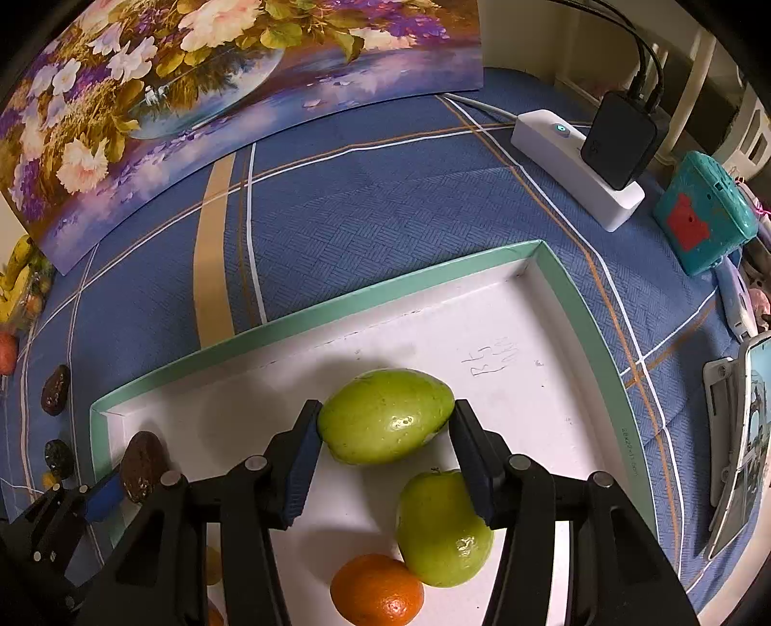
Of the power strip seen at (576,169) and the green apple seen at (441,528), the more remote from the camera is the power strip.
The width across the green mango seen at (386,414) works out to 3.3 cm.
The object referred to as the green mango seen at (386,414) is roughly 4.8 cm long.
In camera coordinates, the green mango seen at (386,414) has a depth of 9.6 cm.
